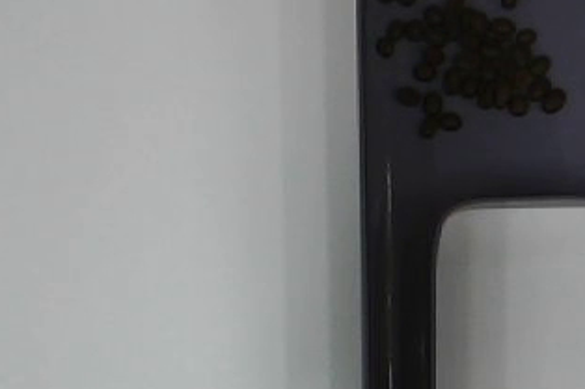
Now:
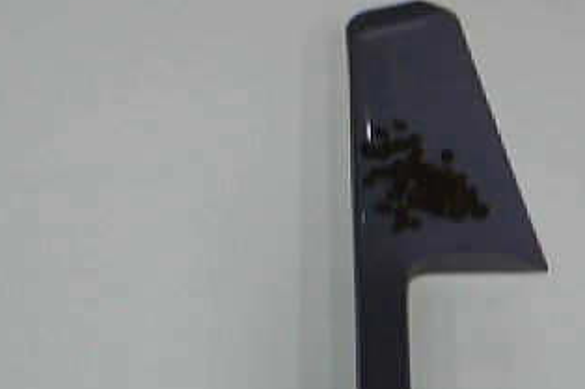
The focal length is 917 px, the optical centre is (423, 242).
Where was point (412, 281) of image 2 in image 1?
[446, 222]
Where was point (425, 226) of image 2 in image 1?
[468, 127]
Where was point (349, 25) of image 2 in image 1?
out of view
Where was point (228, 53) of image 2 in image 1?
out of view
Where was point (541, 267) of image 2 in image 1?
out of view
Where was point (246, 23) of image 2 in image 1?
out of view
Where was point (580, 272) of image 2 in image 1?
out of view
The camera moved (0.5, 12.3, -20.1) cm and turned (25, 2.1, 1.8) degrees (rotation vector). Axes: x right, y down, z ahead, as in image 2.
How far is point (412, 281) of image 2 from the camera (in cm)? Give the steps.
Match in image 1: (446, 222)
Lens distortion: small
Without the rotation = (446, 222) rotated by (-25, -2.1, -1.8) degrees = (418, 645)
Parallax in y = 645 - 281 = 364 px
Pixels from centre = 645 - 242 = 403 px
Depth = (focal length · move down - pixels from centre · move ahead) / parallax = (917 · 12.3 - 403 · (-20.1)) / 364 = (11279.1 - (-8100.3)) / 364 = 19379.4 / 364 = 53.2 cm
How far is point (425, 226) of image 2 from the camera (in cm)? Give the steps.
Match in image 1: (468, 127)
Lens distortion: small
Without the rotation = (468, 127) rotated by (-25, -2.1, -1.8) degrees = (438, 536)
Parallax in y = 536 - 226 = 310 px
Pixels from centre = 536 - 242 = 294 px
Depth = (focal length · move down - pixels from centre · move ahead) / parallax = (917 · 12.3 - 294 · (-20.1)) / 310 = (11279.1 - (-5909.4)) / 310 = 17188.5 / 310 = 55.4 cm
